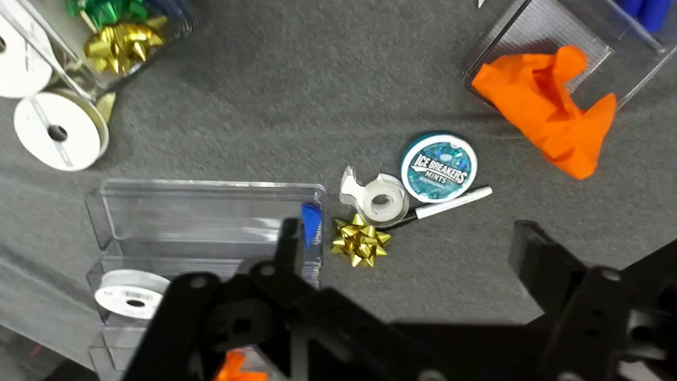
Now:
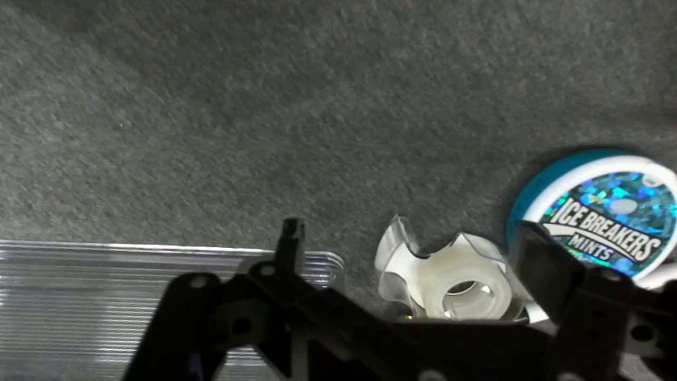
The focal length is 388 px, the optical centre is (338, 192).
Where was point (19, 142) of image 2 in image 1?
[182, 136]
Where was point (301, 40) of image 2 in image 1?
[301, 90]
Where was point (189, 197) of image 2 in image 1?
[253, 158]
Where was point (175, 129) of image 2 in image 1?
[248, 128]
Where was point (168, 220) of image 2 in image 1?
[244, 170]
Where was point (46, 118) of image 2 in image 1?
[195, 125]
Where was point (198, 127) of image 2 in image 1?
[258, 127]
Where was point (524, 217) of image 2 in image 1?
[403, 163]
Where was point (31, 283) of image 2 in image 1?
[179, 202]
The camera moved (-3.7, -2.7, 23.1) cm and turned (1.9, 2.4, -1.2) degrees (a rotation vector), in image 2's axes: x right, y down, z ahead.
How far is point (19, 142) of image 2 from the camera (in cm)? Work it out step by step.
Match in image 1: (182, 136)
Lens distortion: small
With the camera's turn undone = (182, 136) rotated by (-1.9, -2.4, 1.2) degrees = (165, 145)
Shift in x = 165 - 19 = 146 px
Pixels from centre = 165 - 338 = -173 px
Depth = (focal length * move right - pixels from centre * move ahead) / shift = (388 * (-3.7) - (-173) * 23.1) / 146 = (-1435.6 - (-3996.3)) / 146 = 2560.7 / 146 = 17.5 cm
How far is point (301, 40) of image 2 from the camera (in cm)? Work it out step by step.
Match in image 1: (301, 90)
Lens distortion: small
With the camera's turn undone = (301, 90) rotated by (-1.9, -2.4, 1.2) degrees = (287, 102)
Shift in y = 102 - 40 = 62 px
Pixels from centre = 102 - 192 = -90 px
Depth = (focal length * move down - pixels from centre * move ahead) / shift = (388 * (-2.7) - (-90) * 23.1) / 62 = (-1047.6 - (-2079)) / 62 = 1031.4 / 62 = 16.6 cm
